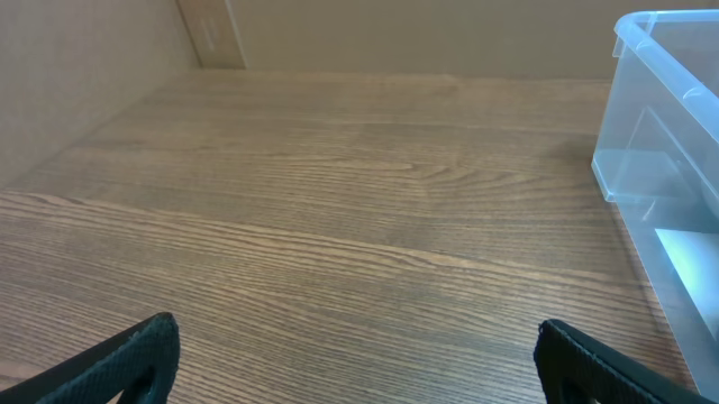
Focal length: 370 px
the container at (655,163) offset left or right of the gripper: right: 20.5 cm
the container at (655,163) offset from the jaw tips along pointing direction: 16.7 cm
